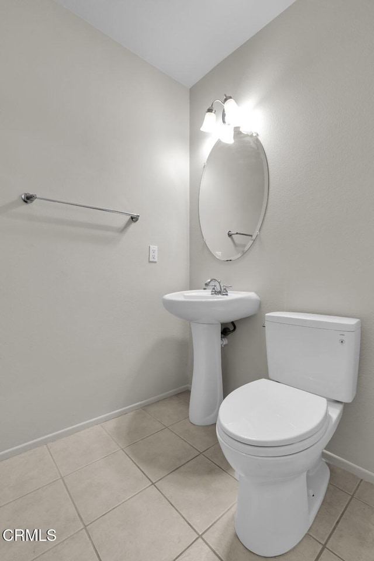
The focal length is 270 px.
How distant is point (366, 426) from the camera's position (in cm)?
115

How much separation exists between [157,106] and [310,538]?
2.30 metres

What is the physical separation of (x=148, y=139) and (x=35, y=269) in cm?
108

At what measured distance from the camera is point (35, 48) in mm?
1332

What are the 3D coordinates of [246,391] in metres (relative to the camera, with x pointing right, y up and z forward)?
(0.23, -0.43, 1.06)

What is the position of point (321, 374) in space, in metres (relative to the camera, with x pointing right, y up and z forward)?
(0.55, -0.39, 1.11)

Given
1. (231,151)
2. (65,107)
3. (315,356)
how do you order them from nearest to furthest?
(315,356) → (65,107) → (231,151)

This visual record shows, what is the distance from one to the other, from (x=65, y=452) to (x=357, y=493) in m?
1.30

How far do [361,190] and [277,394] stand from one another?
0.91 m

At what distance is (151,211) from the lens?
1.79m

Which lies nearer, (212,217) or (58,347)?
(58,347)

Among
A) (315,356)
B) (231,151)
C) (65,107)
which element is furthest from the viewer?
(231,151)

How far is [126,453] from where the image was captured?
1317 mm

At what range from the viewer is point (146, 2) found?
1.40 meters

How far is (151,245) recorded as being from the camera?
180cm

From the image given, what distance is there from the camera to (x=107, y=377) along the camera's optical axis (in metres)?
1.61

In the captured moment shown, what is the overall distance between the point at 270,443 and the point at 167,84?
2.16m

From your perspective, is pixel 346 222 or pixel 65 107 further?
pixel 65 107

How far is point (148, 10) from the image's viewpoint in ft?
4.73

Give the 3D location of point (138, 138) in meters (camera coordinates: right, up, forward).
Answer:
(-0.30, 0.90, 1.72)

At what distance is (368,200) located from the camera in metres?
1.13

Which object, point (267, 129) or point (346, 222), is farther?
point (267, 129)

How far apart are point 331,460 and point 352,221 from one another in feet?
3.57
